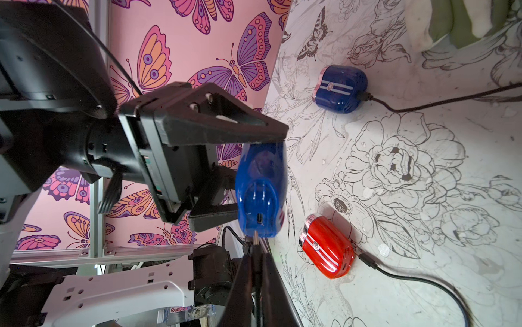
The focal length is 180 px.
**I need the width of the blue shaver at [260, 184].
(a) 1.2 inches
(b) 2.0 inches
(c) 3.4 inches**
a

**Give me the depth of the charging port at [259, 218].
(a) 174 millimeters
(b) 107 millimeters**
b

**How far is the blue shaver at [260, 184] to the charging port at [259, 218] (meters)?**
0.020 meters

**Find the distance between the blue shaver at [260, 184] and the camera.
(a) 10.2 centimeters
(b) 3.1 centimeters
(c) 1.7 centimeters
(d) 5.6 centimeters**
a

